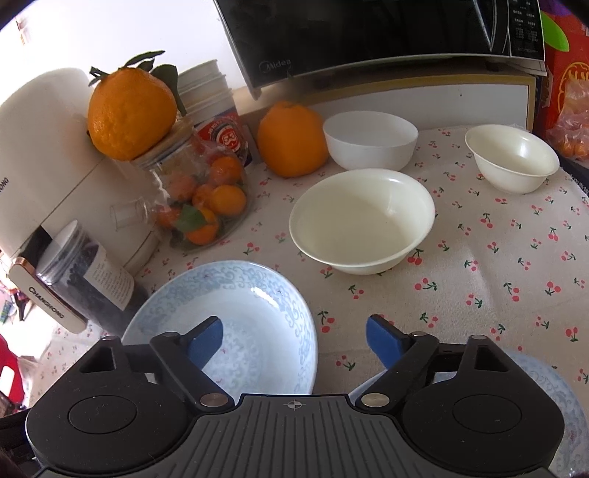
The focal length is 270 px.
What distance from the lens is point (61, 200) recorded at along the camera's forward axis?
213 millimetres

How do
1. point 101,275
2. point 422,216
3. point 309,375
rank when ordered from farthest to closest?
point 101,275, point 422,216, point 309,375

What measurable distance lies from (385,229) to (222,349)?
17.7 cm

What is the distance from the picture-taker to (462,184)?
0.255 metres

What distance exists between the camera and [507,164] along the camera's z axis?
0.821 feet

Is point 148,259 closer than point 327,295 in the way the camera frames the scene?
No

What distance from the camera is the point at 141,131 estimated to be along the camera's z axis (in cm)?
20.8

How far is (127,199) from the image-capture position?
0.926 feet

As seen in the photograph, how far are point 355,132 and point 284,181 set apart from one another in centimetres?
11.1

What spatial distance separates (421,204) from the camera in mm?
202

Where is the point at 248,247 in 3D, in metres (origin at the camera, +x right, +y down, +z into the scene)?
(-0.048, -0.007, 0.278)

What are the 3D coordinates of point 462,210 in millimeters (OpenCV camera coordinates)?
(163, -42, 231)

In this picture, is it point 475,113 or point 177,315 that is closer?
point 177,315

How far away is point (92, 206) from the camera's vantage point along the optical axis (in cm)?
24.1

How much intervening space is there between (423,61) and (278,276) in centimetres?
40.9

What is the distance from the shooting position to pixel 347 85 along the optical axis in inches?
13.42

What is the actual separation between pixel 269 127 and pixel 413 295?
247mm
